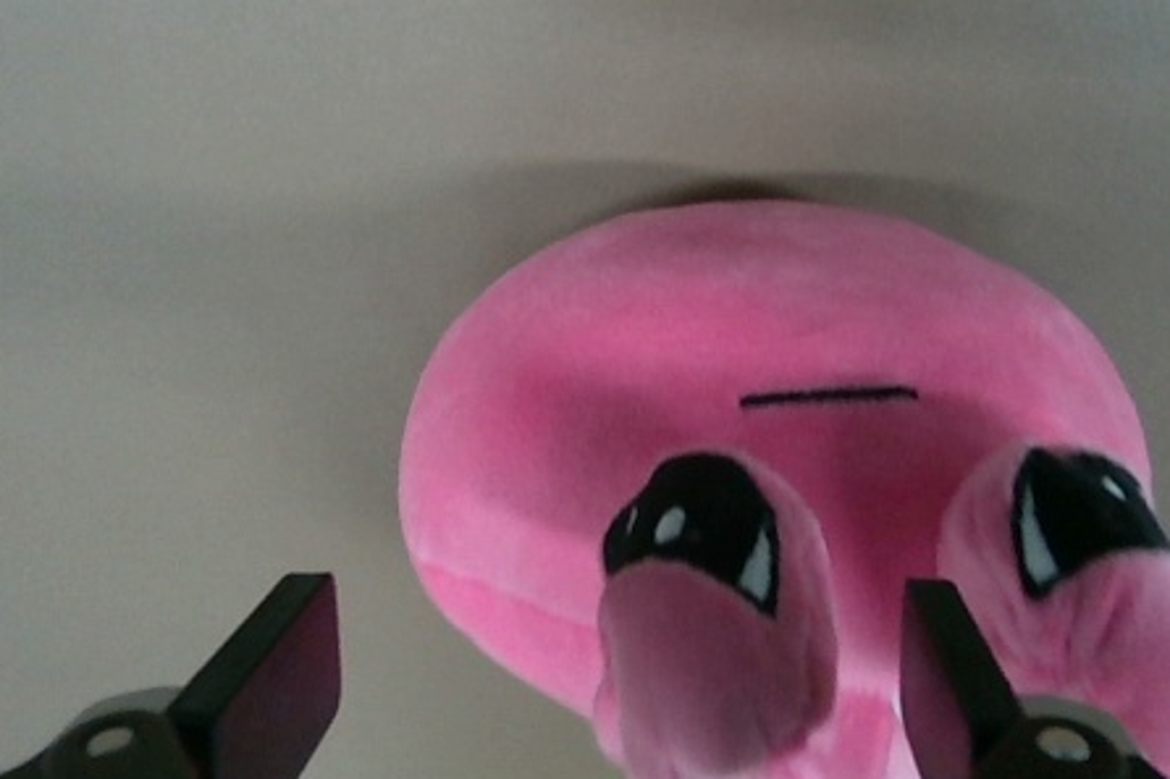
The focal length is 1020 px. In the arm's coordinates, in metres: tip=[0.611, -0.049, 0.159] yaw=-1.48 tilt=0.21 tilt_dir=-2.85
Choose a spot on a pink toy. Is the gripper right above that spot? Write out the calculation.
Pink toy: at (712, 423)
Going straight down, the gripper lands at: (618, 642)
Error right in the image ≈ 0.019 m
Error up in the image ≈ 0.017 m
Image right, in the arm's axes = (cos(yaw), sin(yaw)) = (cos(-1.48), sin(-1.48)) = (0.091, -0.996)
Image up, in the arm's axes = (-sin(yaw), cos(yaw)) = (0.996, 0.091)
Move = error right · image right + error up · image up = 0.019 · (0.091, -0.996) + 0.017 · (0.996, 0.091) = (0.019, -0.017) m
Target = tip + move = (0.611, -0.049) + (0.019, -0.017) = (0.630, -0.066) m
Length of the move = √(0.019² + (-0.017)²) = 0.025 m
Lined up (within 0.02 m)? 0.025 ≥ 0.02, so no
